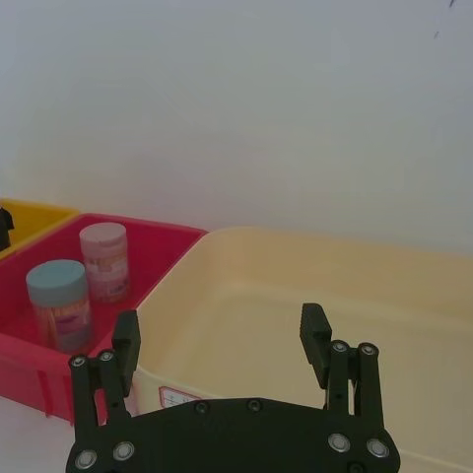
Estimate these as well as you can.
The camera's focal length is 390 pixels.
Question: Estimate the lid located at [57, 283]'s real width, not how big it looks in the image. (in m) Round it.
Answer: 0.05 meters

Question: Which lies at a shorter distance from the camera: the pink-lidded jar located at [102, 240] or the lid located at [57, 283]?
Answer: the lid

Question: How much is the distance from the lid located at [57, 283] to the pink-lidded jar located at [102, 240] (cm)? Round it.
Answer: 9 centimeters

